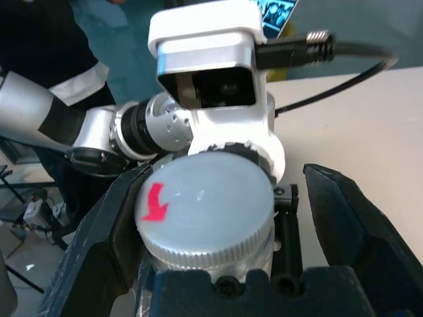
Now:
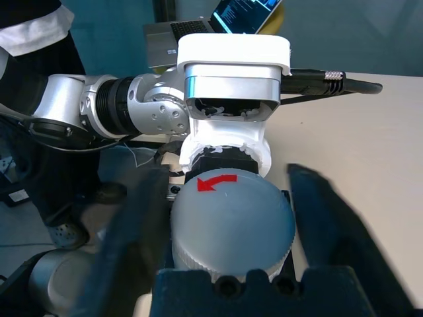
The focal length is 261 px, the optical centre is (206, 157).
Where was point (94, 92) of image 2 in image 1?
[119, 117]
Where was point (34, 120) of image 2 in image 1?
[74, 150]
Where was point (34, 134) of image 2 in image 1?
[75, 162]
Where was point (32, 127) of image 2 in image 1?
[73, 156]
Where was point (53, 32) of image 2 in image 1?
[93, 84]
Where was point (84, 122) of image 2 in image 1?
[113, 146]
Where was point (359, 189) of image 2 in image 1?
[399, 185]
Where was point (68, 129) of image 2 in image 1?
[102, 154]
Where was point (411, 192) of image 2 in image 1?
out of view
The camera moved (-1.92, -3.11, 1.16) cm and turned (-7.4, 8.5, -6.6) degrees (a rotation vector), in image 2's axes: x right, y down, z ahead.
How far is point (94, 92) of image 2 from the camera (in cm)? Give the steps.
In image 1: (119, 117)
Lens distortion: small
Corrected for the turn = (119, 117) rotated by (7.4, -8.5, 6.6) degrees = (78, 65)
Shift in y = 65 - 92 = -27 px
Pixels from centre = 65 - 157 = -92 px
Depth = (focal length * move down - pixels from centre * move ahead) / shift = (261 * (-3.11) - (-92) * 1.16) / (-27) = (-811.71 - (-106.72)) / (-27) = -704.99 / (-27) = 26.1 cm
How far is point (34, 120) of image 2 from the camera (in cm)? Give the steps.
In image 1: (74, 150)
Lens distortion: small
Corrected for the turn = (74, 150) rotated by (7.4, -8.5, 6.6) degrees = (22, 94)
Shift in y = 94 - 120 = -26 px
Pixels from centre = 94 - 157 = -63 px
Depth = (focal length * move down - pixels from centre * move ahead) / shift = (261 * (-3.11) - (-63) * 1.16) / (-26) = (-811.71 - (-73.08)) / (-26) = -738.63 / (-26) = 28.4 cm
